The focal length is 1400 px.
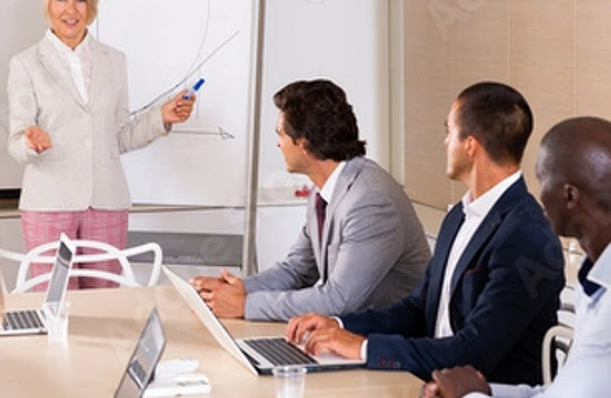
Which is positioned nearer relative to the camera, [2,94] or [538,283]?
[538,283]

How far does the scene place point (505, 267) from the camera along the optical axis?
10.1ft

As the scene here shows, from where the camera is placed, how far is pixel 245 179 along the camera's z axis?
5.79 meters

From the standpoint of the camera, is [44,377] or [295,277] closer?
[44,377]

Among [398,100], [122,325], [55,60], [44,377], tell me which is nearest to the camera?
[44,377]

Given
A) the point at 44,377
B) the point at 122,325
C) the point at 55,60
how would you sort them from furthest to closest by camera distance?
the point at 55,60, the point at 122,325, the point at 44,377

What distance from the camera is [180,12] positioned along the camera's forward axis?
19.0 ft

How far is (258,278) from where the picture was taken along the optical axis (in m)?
4.08

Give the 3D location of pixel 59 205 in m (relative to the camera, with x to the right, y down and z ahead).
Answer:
(-0.94, 0.02, 5.29)

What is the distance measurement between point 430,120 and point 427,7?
51 cm

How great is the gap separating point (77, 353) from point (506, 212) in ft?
3.42

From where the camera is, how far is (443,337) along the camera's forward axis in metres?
3.19

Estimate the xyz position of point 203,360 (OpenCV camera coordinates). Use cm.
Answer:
(-23, 36, 311)

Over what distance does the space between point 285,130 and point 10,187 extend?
238cm

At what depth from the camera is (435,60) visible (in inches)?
249

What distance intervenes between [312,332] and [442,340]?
0.99 ft

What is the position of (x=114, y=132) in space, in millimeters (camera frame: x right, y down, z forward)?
(-745, -259, 5418)

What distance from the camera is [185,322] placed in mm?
3557

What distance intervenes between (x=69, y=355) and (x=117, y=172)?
88.0 inches

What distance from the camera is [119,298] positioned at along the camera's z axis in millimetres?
3948

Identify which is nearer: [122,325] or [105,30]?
[122,325]

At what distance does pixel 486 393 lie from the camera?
2.58 metres

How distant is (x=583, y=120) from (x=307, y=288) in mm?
1365
